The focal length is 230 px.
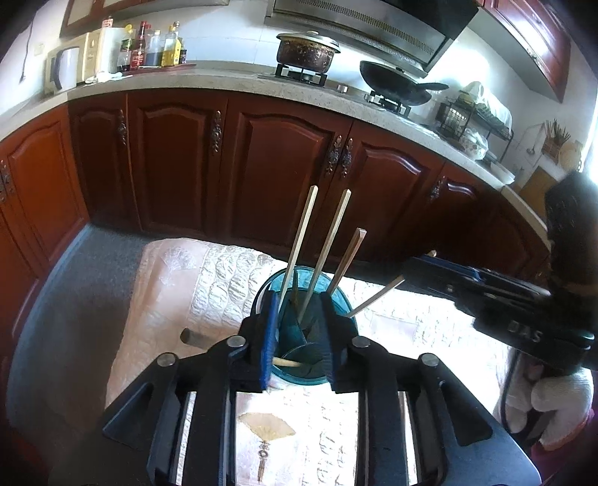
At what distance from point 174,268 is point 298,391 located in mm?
262

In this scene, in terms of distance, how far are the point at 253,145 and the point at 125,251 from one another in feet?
2.728

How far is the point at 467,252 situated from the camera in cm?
91.9

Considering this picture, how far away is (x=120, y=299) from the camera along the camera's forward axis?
76.0 cm

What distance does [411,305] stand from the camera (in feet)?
1.232

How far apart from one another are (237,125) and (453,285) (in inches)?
28.84

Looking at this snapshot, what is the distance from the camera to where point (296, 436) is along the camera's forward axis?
22.5cm

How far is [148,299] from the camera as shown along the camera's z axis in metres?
0.292

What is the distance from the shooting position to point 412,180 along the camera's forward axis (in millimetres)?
770

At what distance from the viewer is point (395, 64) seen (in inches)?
33.59

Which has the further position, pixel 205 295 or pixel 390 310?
pixel 390 310

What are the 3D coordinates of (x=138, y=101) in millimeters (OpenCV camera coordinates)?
(-548, -500, 545)

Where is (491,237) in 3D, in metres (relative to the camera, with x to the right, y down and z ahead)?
(0.905, -0.032, 0.776)

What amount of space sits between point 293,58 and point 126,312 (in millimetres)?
1184

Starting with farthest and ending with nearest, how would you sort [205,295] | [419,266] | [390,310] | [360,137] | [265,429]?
1. [360,137]
2. [390,310]
3. [205,295]
4. [265,429]
5. [419,266]

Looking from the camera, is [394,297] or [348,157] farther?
[348,157]

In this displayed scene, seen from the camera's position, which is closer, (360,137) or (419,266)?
(419,266)

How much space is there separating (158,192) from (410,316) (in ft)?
3.149

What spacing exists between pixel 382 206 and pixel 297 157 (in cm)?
38.6

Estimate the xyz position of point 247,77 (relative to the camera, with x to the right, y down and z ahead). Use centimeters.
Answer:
(-14.2, -48.9, 53.5)

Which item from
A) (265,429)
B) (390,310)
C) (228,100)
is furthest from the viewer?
(228,100)

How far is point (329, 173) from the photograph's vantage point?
2.528 ft

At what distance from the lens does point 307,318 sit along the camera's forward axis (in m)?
0.269
